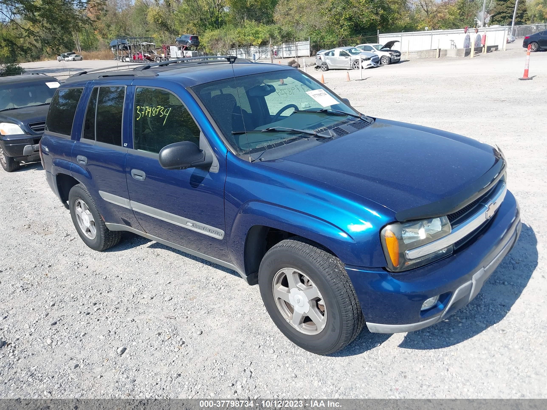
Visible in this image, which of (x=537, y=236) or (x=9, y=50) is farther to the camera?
(x=9, y=50)

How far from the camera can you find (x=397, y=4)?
154ft

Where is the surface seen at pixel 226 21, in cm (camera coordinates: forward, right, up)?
(6022, -643, 2519)

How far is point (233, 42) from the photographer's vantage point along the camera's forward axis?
163ft

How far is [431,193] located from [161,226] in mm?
2456

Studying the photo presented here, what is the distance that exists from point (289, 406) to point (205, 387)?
1.97 ft

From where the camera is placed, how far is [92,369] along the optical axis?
3.26 m

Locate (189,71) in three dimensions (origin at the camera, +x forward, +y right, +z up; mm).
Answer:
(4008, -763, 1219)

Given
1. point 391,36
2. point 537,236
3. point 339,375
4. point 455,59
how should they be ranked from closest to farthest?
point 339,375
point 537,236
point 455,59
point 391,36

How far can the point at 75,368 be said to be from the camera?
10.8ft

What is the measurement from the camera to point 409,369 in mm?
2943

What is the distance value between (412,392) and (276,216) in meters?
1.40

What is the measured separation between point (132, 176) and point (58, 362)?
65.6 inches

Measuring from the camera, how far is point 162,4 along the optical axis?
68250 mm

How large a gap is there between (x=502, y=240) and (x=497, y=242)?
0.11m

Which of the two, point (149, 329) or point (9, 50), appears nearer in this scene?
point (149, 329)

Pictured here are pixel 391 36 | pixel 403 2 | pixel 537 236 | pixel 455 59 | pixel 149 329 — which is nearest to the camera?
pixel 149 329

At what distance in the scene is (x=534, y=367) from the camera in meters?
2.81

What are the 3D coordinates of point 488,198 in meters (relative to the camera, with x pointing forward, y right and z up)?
(3.11, 1.53, 0.04)

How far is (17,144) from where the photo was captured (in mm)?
8867

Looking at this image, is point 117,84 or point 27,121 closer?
point 117,84

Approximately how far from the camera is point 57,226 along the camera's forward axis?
20.5 feet

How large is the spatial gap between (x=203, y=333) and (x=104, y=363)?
0.76 meters
